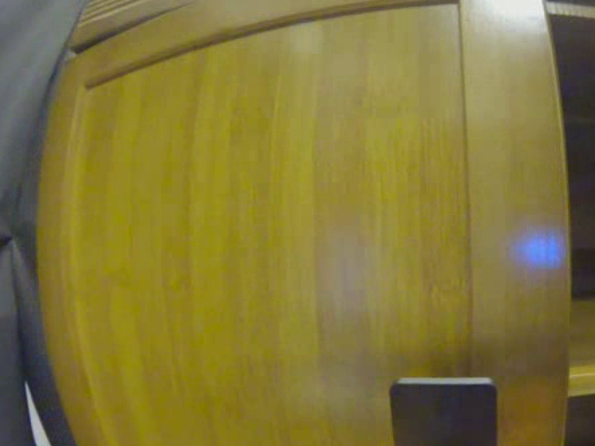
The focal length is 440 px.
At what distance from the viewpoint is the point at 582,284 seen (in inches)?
11.80

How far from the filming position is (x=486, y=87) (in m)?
0.099

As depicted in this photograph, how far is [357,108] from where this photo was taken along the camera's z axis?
119mm

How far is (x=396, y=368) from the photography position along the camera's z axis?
0.346 ft

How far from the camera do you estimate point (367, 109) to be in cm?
11.7

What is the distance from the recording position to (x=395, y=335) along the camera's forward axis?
10.7cm
